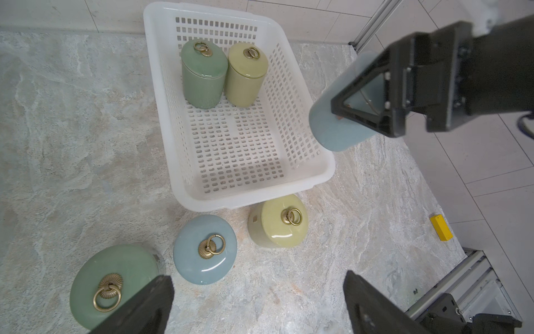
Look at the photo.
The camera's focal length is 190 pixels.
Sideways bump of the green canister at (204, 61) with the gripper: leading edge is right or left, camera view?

left

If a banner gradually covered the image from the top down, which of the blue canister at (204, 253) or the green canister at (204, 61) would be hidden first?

the green canister

